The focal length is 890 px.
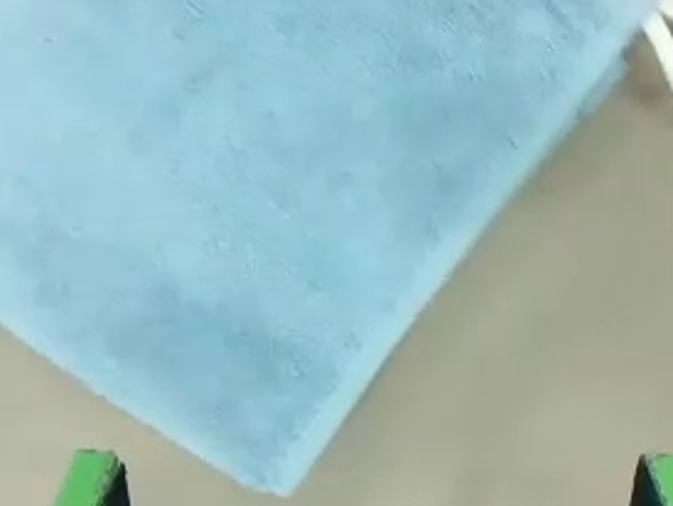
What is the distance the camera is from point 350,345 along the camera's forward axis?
0.247 m

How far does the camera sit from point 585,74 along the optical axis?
215 millimetres

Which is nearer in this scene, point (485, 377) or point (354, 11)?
point (354, 11)

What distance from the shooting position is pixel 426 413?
253 millimetres

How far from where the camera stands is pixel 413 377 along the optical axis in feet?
0.819

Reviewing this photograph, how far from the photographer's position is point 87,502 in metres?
0.124

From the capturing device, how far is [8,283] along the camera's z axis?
0.834 feet

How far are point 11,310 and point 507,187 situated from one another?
0.149 metres

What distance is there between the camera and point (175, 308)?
0.250 m

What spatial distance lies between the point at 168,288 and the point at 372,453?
0.077 meters

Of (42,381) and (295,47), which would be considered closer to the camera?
(295,47)

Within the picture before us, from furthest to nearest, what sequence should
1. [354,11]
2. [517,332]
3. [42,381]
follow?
[42,381], [517,332], [354,11]

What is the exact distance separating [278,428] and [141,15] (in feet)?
0.404

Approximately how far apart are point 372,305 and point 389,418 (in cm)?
3.6

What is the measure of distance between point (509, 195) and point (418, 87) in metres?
0.037

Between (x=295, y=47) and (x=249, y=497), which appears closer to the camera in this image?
(x=295, y=47)

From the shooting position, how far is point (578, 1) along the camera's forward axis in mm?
208

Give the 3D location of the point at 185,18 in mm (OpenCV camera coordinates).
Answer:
(-39, -60, 222)

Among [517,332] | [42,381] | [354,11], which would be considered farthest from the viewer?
[42,381]

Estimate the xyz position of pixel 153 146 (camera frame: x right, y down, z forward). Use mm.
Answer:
(-49, -28, 234)

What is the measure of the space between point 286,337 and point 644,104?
11.6cm

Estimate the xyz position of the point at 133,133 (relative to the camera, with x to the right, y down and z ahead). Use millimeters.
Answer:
(-55, -32, 234)

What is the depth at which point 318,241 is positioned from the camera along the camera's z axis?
238mm
